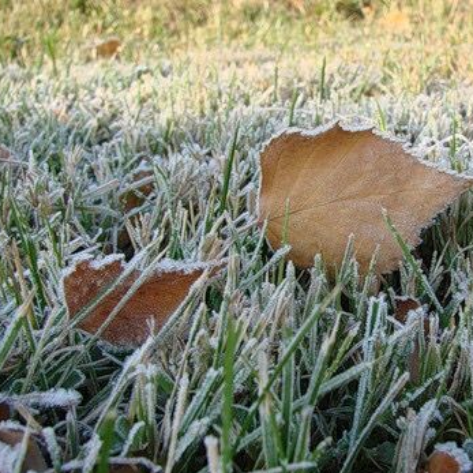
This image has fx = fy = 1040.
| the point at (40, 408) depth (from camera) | 22.4 cm |
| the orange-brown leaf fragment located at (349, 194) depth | 28.2 cm |
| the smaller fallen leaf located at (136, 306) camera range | 24.3 cm |
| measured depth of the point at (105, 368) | 24.5 cm |
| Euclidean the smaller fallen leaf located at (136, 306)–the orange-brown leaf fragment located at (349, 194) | 7.0 cm |
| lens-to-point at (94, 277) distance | 23.9 cm |
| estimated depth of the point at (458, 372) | 23.4 cm |
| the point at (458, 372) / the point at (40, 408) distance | 9.2 cm |
